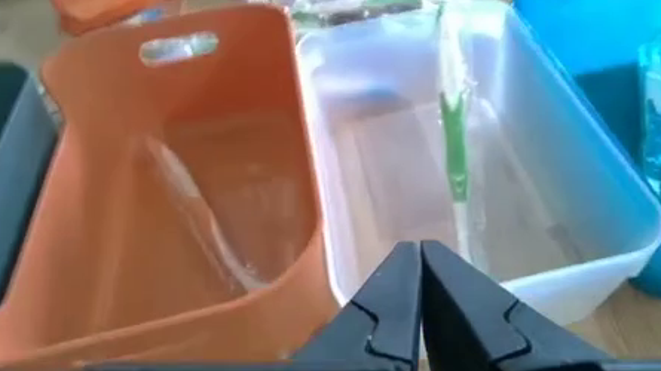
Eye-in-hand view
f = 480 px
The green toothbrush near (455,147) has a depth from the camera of 24.4 centimeters.
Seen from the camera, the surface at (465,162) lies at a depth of 24.1 centimeters.
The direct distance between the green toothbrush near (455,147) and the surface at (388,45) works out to 8.4 centimeters.
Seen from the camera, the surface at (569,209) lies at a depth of 23.7 centimeters.
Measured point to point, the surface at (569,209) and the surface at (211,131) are 23.2 centimeters apart.
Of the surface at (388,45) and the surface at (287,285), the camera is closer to the surface at (287,285).
